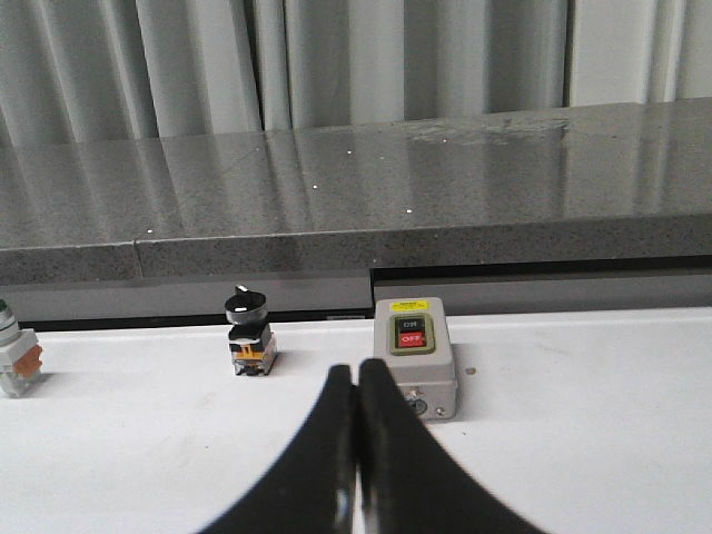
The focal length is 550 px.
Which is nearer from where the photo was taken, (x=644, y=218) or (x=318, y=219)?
(x=644, y=218)

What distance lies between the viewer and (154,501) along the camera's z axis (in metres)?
0.351

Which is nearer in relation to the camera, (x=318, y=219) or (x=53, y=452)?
(x=53, y=452)

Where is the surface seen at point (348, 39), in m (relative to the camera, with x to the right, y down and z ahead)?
(-0.007, -0.422, 1.084)

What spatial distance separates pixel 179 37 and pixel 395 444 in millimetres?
1144

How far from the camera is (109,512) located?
345mm

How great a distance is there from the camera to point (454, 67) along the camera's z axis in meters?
1.091

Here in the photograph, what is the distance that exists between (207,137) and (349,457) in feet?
3.488

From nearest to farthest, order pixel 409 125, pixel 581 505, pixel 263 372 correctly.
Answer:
pixel 581 505 < pixel 263 372 < pixel 409 125

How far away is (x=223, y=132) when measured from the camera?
3.695 ft

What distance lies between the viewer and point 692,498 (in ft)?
1.040

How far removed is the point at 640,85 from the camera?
101.0 cm

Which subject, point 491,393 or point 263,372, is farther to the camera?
point 263,372

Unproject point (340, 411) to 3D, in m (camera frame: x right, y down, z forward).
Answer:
(-0.002, 0.026, 0.090)

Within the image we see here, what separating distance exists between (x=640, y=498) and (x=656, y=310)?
24.0 centimetres

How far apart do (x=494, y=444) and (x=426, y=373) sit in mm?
64

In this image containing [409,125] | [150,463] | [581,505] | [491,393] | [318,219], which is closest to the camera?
[581,505]

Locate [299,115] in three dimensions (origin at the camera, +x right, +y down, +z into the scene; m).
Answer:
(-0.105, -0.276, 1.092)

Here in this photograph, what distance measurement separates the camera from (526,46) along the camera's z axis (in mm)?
1043

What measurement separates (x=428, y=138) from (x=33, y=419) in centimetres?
66.6

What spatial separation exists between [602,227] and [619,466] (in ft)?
0.692

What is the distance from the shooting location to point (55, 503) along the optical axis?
35.4cm

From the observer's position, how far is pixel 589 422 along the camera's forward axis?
0.382 metres
